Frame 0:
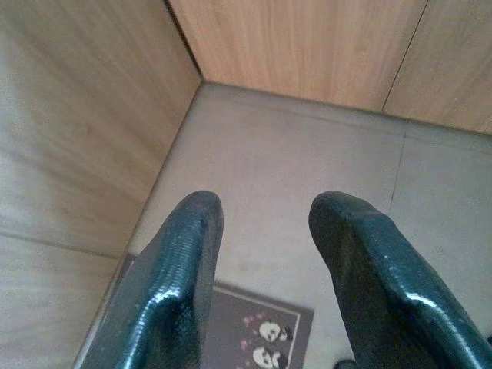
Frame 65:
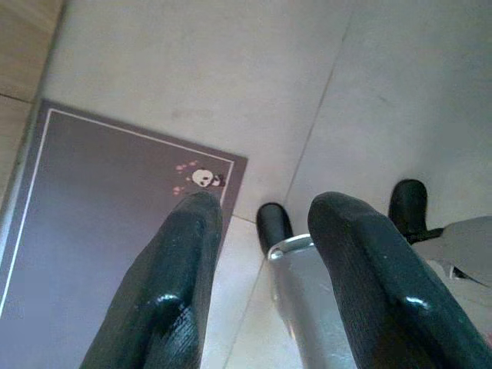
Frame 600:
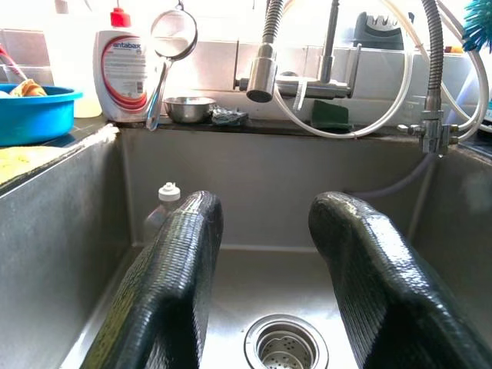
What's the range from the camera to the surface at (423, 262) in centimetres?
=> 6.1
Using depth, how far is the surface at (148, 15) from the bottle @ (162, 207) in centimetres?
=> 29.8
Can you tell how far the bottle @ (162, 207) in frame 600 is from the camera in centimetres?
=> 42.1
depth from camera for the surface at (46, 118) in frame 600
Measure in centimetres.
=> 34.5
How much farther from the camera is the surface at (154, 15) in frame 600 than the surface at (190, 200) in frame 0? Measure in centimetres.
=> 38.9
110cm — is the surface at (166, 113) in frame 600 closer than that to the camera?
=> Yes
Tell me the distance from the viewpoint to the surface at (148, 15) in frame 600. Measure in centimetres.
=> 47.0
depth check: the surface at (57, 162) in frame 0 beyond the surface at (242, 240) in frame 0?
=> No
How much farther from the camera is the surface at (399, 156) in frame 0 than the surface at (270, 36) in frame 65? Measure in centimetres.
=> 11.8
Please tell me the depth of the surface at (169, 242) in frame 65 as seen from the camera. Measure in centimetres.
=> 6.6
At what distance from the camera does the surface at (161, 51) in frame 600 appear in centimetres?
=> 47.6
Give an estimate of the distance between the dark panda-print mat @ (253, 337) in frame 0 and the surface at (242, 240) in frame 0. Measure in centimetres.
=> 21.7
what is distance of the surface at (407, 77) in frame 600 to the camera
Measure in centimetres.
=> 49.7
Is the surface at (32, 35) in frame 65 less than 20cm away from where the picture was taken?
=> No
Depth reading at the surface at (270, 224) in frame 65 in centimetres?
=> 65.8
